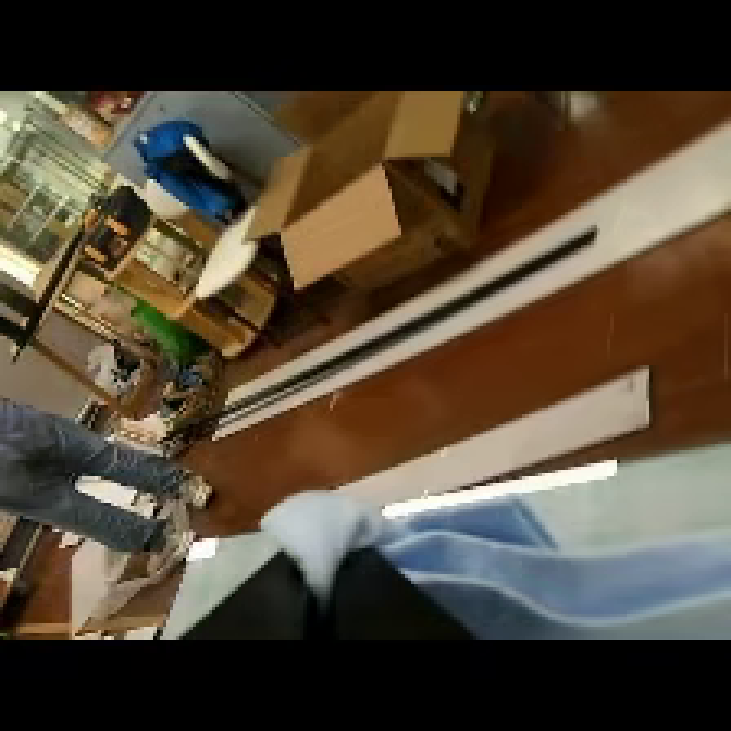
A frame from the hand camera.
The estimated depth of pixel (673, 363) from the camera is 55 inches.
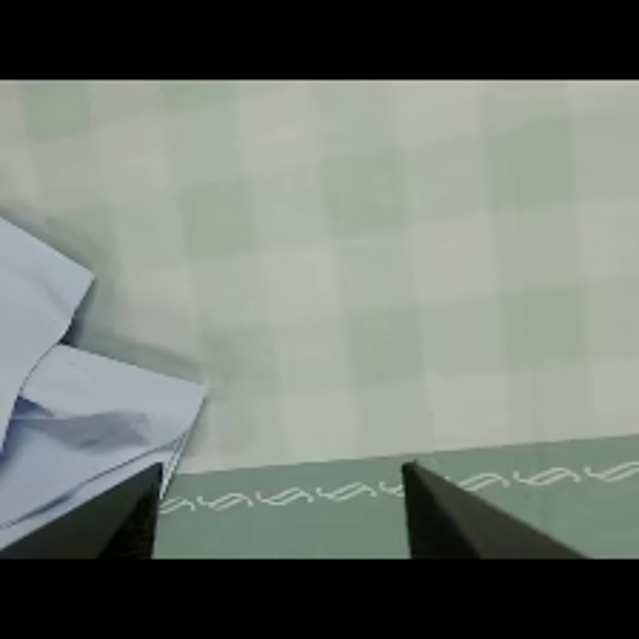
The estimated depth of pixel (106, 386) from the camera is 16 inches.
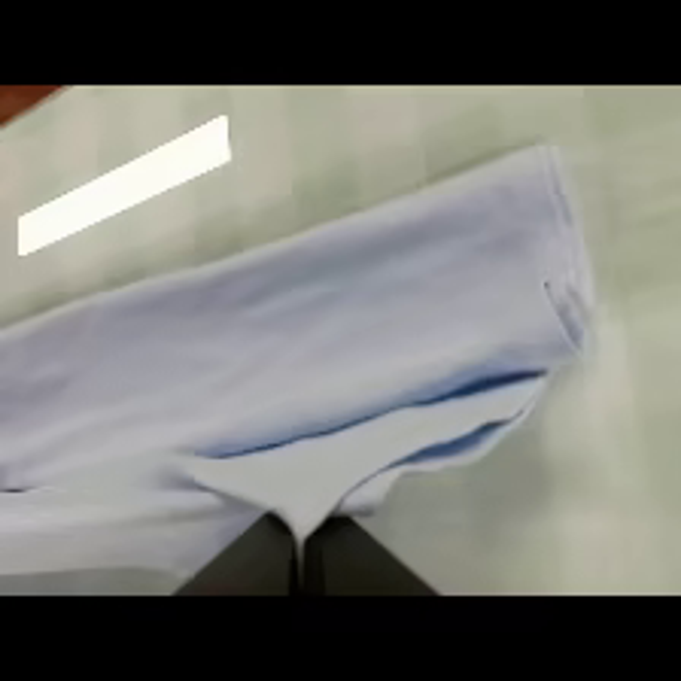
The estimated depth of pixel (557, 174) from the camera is 13 inches.
